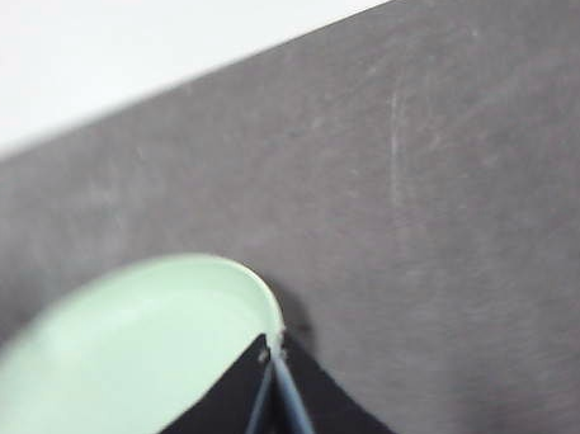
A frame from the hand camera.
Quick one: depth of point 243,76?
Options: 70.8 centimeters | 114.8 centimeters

70.8 centimeters

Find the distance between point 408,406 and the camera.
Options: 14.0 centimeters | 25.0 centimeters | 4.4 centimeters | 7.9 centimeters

25.0 centimeters

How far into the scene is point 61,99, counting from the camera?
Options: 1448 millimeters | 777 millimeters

777 millimeters

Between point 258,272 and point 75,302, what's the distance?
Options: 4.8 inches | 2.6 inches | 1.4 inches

4.8 inches

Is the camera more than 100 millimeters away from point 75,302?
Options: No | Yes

Yes

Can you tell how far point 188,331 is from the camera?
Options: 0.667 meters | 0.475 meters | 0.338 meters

0.338 meters

